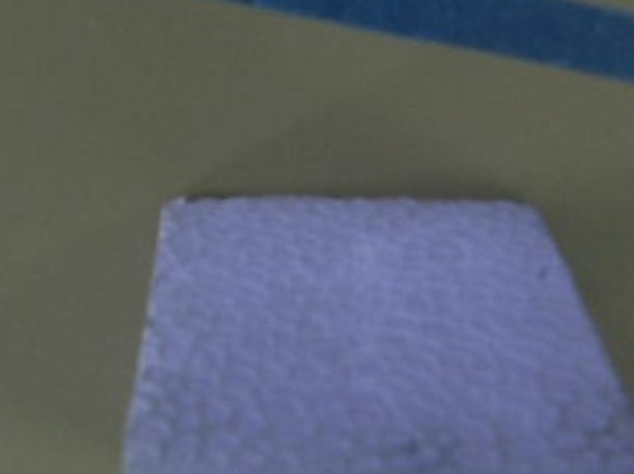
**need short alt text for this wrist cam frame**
A pale purple, foam-textured slab on a dull grayish-brown surface with a blue strip behind it.

**Range to the block near <370, 413>, in inches? Round it. Return JSON.**
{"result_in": 4}

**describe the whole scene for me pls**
A light purple piece with a bumpy, foam-like texture fills the lower part of the view and runs out of frame at the bottom. It sits on a plain grayish-brown surface, and a blue strip crosses the top right. The image is a bit dim and soft.

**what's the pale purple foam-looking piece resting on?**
a plain grayish-brown surface

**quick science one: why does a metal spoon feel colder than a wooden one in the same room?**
Metal conducts heat away from your hand faster than wood does, even though both are at the same temperature.

